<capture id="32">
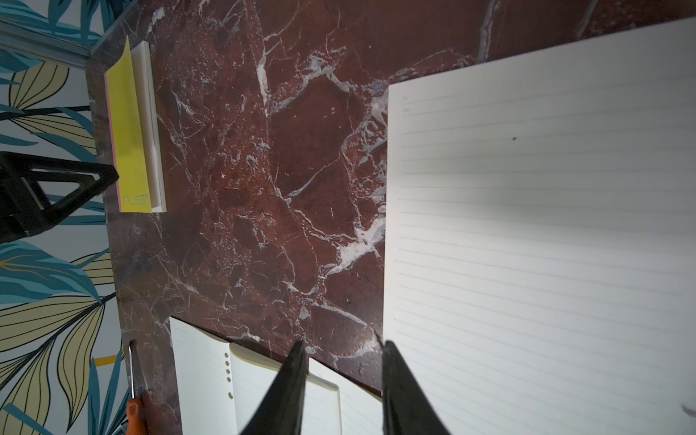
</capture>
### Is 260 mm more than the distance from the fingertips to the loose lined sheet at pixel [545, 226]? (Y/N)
Y

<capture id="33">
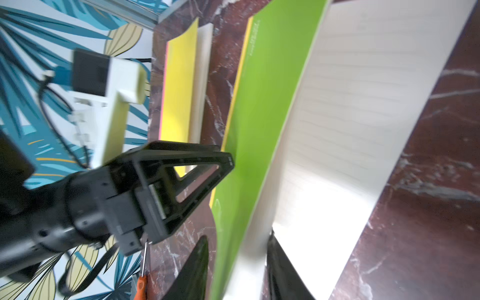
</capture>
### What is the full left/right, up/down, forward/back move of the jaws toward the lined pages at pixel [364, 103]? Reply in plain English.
I can touch the lined pages at pixel [364, 103] with my fingertips by moving 83 mm to the right, 63 mm up and 48 mm forward.

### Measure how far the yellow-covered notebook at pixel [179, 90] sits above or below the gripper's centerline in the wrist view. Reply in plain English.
The gripper's vertical error to the yellow-covered notebook at pixel [179, 90], expressed in its own frame, is 41 mm up.

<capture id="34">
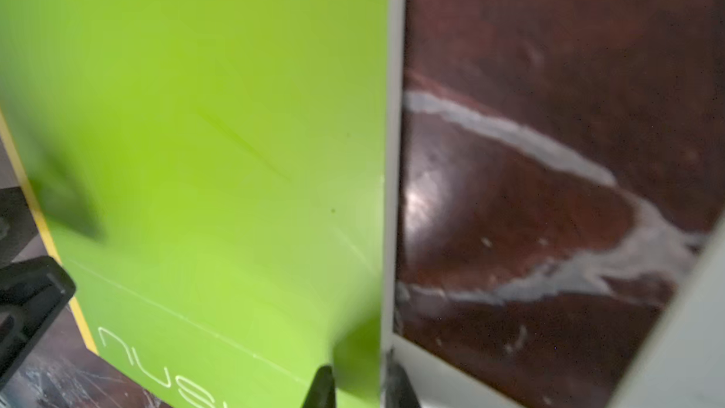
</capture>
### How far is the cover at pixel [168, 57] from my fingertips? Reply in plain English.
From the fingertips, the distance to the cover at pixel [168, 57] comes to 84 mm.

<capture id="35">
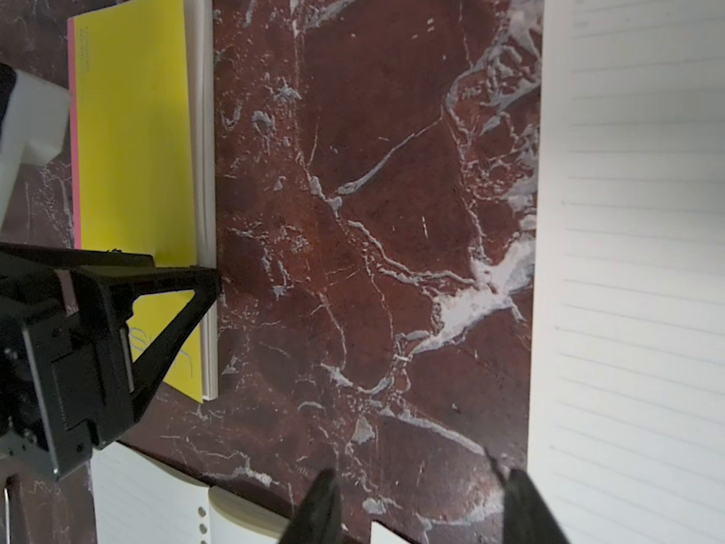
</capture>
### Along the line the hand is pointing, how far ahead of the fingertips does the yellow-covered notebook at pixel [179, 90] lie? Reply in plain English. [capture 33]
The remaining forward travel before the fingers are even with the yellow-covered notebook at pixel [179, 90] is 233 mm.

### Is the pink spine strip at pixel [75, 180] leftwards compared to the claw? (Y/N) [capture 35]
Y

